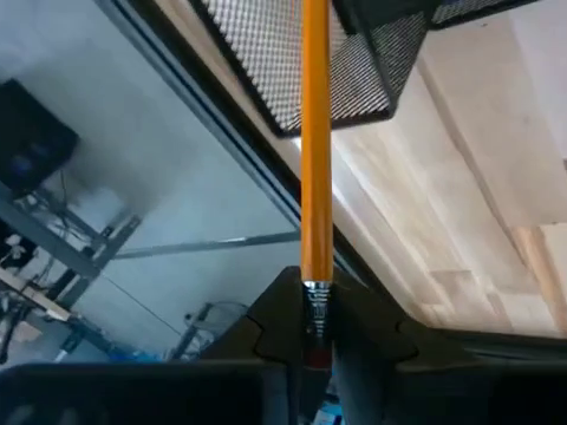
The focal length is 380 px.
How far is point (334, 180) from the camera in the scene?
32.5cm

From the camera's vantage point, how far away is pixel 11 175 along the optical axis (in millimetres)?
1890

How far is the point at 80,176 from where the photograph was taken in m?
2.37

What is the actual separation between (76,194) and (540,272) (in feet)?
8.91

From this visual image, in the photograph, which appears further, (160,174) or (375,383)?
(160,174)

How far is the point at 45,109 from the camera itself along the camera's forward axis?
2095 millimetres

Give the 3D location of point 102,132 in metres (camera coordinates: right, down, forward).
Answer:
(-0.961, -0.422, 2.006)

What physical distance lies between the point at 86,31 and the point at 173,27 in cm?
153.3

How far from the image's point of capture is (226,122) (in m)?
0.32

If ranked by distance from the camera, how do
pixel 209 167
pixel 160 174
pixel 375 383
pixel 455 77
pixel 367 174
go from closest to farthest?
pixel 375 383 → pixel 455 77 → pixel 367 174 → pixel 209 167 → pixel 160 174

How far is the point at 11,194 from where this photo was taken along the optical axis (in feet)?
6.26

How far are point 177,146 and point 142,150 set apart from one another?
29.5 centimetres

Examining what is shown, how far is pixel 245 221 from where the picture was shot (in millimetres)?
1952

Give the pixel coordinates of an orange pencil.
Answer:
(315, 141)

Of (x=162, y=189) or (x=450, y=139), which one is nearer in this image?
(x=450, y=139)

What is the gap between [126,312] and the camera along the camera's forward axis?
11.481 feet

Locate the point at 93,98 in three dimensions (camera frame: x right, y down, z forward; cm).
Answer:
(-91.8, -55.1, 183.0)

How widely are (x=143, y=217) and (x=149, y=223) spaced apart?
5.4cm
